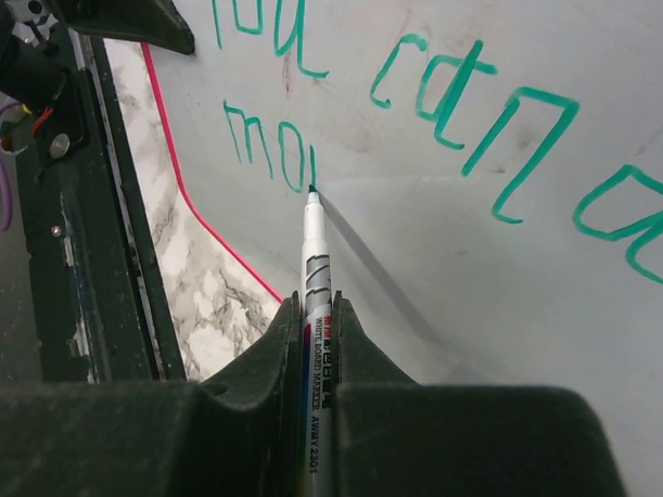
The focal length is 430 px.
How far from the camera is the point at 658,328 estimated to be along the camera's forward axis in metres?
0.106

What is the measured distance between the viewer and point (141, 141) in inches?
17.71

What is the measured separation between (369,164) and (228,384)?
97mm

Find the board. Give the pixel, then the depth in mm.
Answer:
(477, 283), 145 mm

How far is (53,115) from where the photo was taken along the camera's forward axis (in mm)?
502

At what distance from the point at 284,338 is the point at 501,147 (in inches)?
2.94

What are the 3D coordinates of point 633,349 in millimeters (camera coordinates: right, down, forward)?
(83, 28, 114)

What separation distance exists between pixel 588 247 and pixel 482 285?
1.61 inches

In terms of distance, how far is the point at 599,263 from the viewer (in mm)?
108

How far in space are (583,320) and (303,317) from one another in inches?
3.25

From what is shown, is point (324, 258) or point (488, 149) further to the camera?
point (324, 258)

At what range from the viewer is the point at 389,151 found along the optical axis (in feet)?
0.461

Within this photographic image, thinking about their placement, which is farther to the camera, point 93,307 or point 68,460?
point 93,307

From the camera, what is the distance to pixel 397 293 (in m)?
0.184

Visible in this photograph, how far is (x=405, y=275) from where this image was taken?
0.173m

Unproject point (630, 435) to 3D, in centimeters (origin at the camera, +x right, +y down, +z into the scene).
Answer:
(9.6, 6.0, 13.2)

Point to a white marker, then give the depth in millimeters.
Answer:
(318, 305), 131 millimeters

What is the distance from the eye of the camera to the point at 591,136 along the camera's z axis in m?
0.093

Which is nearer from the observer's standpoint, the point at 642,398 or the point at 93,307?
the point at 642,398
